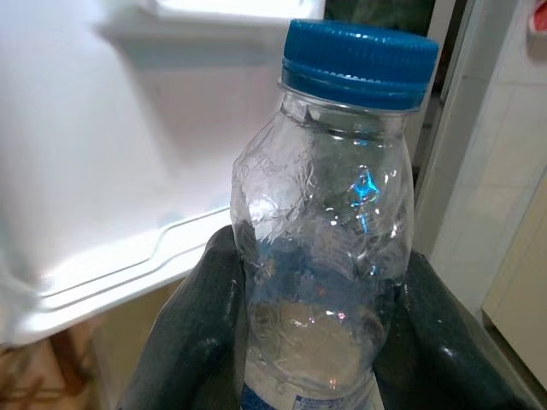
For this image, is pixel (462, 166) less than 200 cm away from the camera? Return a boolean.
true
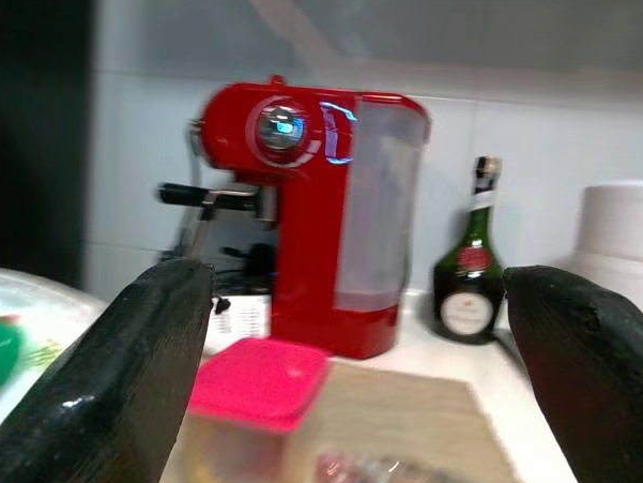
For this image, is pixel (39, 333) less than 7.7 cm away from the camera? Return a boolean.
false
